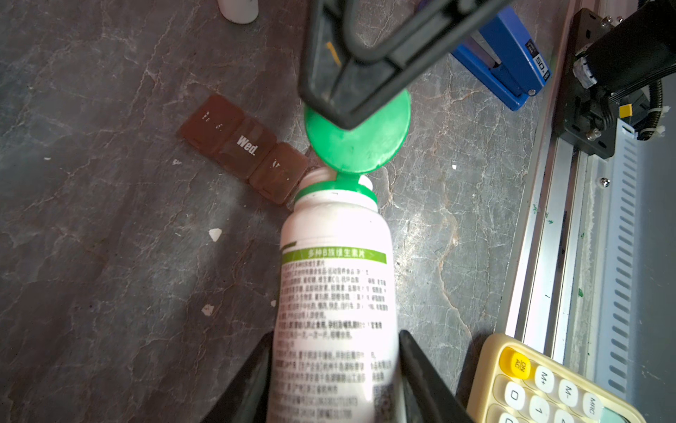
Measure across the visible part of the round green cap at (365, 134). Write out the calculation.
True size ~ 3.8 cm
Endpoints: (311, 144), (409, 127)
Apparent size = sqrt((409 - 311)**2 + (144 - 127)**2) = 99 px
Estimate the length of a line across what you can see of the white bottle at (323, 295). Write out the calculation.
True size ~ 4.1 cm
Endpoints: (279, 295), (394, 295)
Apparent size = 394 - 279 = 115 px
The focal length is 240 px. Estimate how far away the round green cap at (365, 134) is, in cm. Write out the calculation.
Depth = focal length * true size / apparent size = 240 * 3.8 / 99 = 9.2 cm
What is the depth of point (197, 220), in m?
0.17
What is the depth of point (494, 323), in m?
0.20
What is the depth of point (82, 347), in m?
0.14
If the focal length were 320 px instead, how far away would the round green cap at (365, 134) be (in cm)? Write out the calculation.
Depth = focal length * true size / apparent size = 320 * 3.8 / 99 = 12.3 cm
